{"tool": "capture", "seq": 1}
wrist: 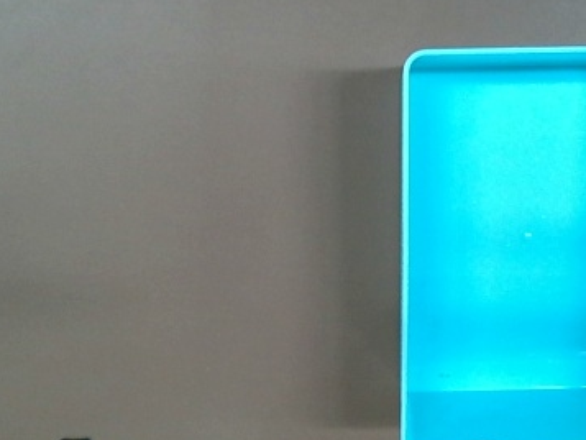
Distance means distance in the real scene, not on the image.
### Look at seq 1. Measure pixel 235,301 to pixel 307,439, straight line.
0.155 metres.

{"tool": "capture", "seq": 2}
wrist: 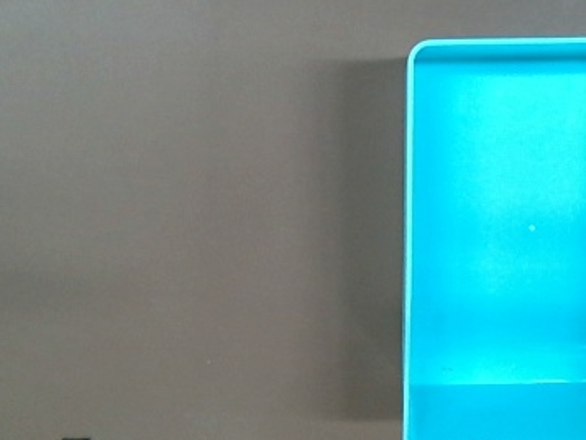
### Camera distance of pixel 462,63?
0.522 metres.

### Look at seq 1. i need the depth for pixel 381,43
0.529 metres.

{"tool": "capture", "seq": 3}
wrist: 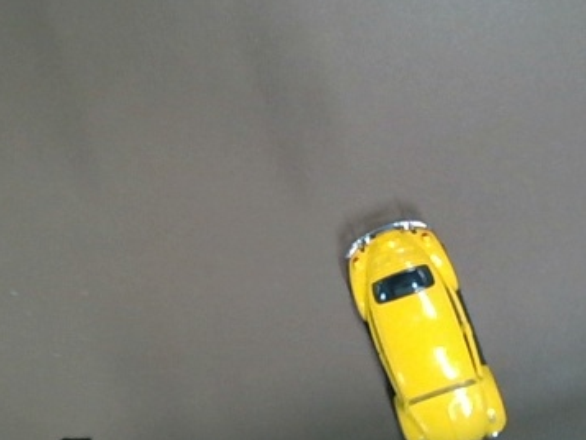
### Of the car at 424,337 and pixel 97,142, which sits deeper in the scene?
Pixel 97,142.

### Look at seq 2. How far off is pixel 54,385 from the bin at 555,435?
0.454 metres.

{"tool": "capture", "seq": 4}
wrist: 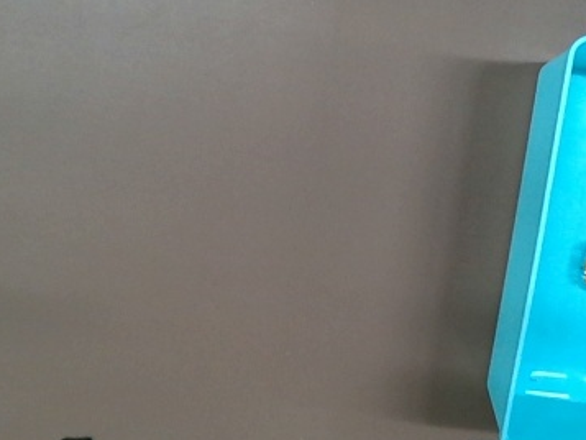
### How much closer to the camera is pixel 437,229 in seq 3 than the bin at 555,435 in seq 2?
0.215 metres.

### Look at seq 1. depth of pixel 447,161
0.545 metres.

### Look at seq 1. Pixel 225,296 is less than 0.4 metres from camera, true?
No.

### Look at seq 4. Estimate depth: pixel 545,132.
0.476 metres.

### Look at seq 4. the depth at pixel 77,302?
0.596 metres.

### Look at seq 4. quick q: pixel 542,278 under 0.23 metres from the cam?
No.

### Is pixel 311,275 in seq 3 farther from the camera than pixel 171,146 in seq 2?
No.

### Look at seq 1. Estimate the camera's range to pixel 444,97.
0.534 metres.

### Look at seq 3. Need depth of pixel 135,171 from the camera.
0.304 metres.

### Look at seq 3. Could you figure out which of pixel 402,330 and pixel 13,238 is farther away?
Pixel 13,238.

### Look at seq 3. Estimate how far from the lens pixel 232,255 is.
0.303 metres.

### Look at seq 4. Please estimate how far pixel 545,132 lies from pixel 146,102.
0.334 metres.

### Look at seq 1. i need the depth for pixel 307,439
0.611 metres.

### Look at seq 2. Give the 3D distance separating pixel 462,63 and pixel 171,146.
0.256 metres.

